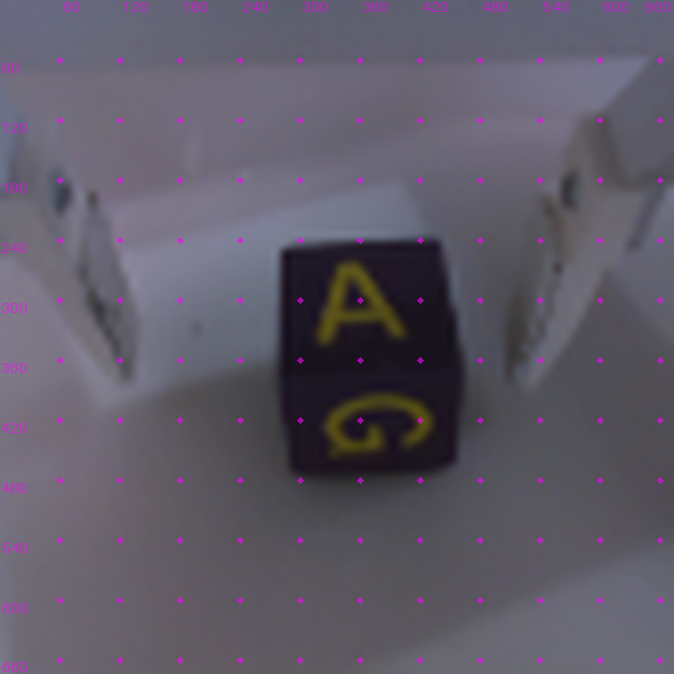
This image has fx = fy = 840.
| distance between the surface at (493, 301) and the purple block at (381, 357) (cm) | 6.4 |
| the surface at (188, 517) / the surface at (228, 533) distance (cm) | 0.9 |
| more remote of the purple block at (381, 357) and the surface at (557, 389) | surface at (557, 389) |
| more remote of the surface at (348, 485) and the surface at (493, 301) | surface at (493, 301) |
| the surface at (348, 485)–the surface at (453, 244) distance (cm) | 7.8 |
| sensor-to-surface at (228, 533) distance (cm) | 16.9 |
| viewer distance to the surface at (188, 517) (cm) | 17.1 |
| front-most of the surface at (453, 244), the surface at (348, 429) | surface at (348, 429) |
